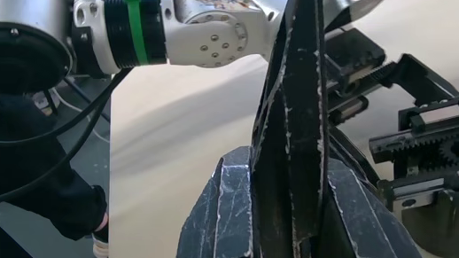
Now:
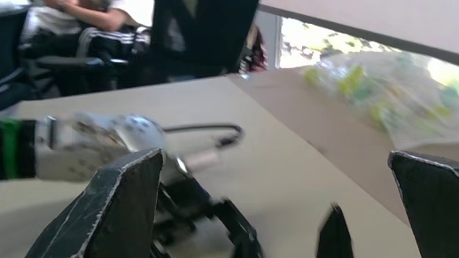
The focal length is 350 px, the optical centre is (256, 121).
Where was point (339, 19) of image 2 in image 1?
out of view
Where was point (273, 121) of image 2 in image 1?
out of view
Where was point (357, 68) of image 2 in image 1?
out of view
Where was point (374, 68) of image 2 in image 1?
out of view
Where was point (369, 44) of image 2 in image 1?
out of view
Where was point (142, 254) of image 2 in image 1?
on the gripper
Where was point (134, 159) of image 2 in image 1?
on the gripper
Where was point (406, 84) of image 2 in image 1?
out of view
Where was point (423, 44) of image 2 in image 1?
out of view
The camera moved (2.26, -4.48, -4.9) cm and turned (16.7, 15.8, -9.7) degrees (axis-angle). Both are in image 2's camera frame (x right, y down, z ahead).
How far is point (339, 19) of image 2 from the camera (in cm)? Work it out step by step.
Same point in image 1: out of view, so can't triangulate
Depth by eye ≈ 115.9 cm
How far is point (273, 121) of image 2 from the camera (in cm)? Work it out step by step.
Same point in image 1: out of view, so can't triangulate
Depth by eye ≈ 58.4 cm
